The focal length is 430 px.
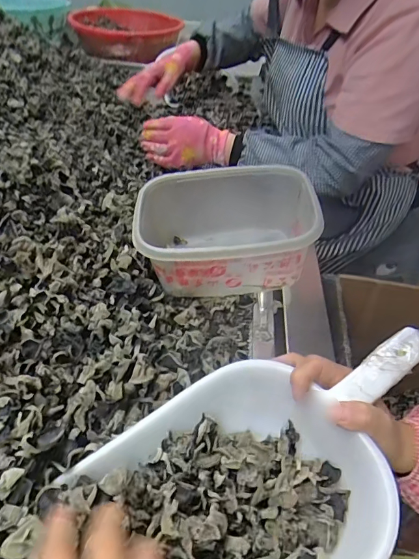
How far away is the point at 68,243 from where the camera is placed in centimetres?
44.4

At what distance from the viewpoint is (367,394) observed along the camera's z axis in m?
0.326

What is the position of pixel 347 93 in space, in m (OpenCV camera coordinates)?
(0.208, -0.281, 0.651)

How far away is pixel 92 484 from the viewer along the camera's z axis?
326 mm

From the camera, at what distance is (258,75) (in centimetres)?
110.4

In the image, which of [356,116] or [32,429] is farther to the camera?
[356,116]

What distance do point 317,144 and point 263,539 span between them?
1.872 ft

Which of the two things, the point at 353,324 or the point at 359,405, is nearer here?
the point at 359,405

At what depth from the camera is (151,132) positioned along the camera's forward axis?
2.472ft

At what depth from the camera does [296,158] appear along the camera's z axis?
70.7 cm

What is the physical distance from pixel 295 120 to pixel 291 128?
0.030m

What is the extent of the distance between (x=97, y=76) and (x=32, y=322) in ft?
2.895

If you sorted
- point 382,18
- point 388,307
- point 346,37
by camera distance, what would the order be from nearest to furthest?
point 382,18
point 346,37
point 388,307

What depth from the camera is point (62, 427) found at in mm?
352

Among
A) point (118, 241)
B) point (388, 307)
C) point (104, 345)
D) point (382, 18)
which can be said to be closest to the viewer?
point (104, 345)

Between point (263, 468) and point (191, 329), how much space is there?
7.11 inches

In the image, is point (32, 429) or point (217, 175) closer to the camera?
point (32, 429)

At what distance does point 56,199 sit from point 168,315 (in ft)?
0.595

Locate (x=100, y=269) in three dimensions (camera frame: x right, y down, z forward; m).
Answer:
(-0.117, -0.011, 0.461)

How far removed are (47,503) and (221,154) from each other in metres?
0.599

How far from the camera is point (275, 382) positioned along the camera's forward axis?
358mm

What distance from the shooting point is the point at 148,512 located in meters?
0.315

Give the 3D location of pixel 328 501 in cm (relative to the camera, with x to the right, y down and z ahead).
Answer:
(8.8, 16.5, 31.9)
